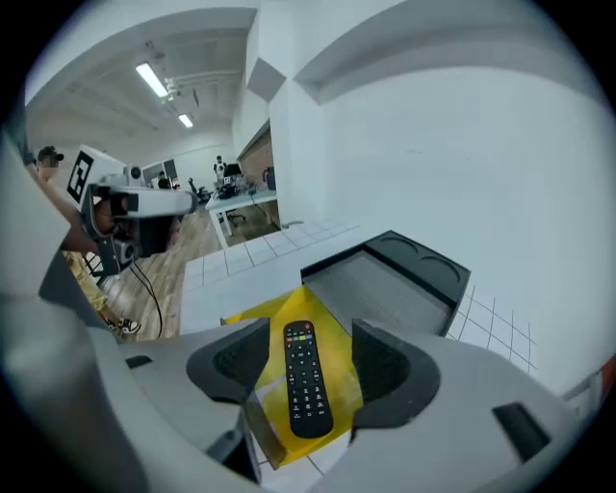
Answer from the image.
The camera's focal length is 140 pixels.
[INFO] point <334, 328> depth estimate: 214 mm
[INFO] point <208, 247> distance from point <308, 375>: 2629 mm
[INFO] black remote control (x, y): <306, 380>
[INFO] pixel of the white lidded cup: White lidded cup not found
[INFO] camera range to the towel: No towel in view
